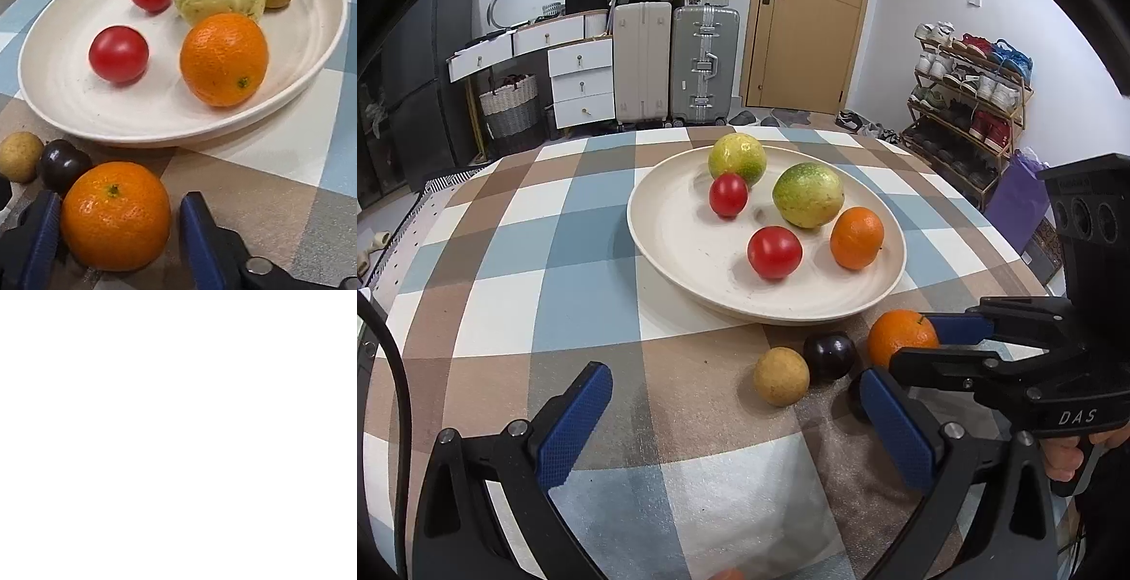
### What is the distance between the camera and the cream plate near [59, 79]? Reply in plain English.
Measured from the camera, the cream plate near [59, 79] is 0.206 metres away.

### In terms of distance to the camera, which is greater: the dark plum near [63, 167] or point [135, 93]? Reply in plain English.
Of the dark plum near [63, 167] and point [135, 93], the camera is farther from point [135, 93].

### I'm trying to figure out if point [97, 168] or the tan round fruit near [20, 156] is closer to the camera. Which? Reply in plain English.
Looking at point [97, 168] and the tan round fruit near [20, 156], what sits nearer the lens is point [97, 168].

